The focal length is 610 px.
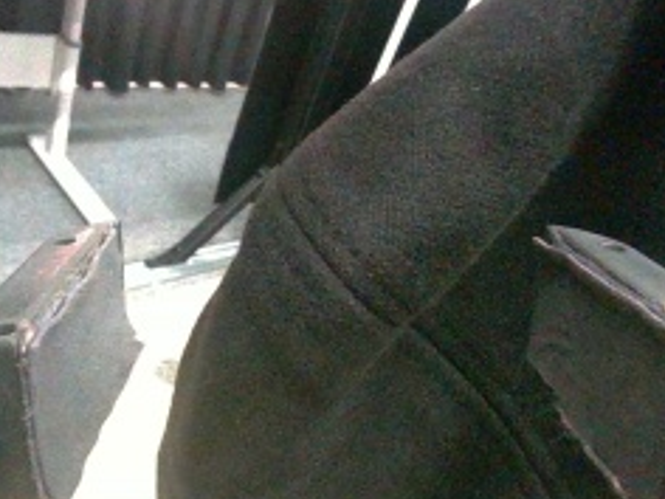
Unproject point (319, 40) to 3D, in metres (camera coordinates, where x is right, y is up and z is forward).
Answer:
(-0.035, 0.510, 1.490)

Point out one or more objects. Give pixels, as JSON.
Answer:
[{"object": "cap", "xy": [522, 232]}]

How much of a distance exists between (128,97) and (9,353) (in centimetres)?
242.8

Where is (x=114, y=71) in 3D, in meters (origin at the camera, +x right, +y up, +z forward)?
(-0.822, 0.667, 2.211)

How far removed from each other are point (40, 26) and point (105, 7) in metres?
0.28

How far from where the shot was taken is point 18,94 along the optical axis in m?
2.00

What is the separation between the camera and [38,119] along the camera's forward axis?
1912mm

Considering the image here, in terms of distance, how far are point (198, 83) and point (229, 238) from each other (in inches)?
40.93

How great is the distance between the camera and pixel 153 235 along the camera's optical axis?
164.9cm

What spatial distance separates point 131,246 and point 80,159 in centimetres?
44.9

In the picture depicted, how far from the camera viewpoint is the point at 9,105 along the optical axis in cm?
192.3

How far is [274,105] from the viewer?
1.67 metres

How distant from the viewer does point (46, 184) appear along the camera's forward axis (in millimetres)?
1652

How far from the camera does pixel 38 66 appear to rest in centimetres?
155.1

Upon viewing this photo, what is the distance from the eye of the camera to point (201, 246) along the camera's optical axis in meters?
1.67
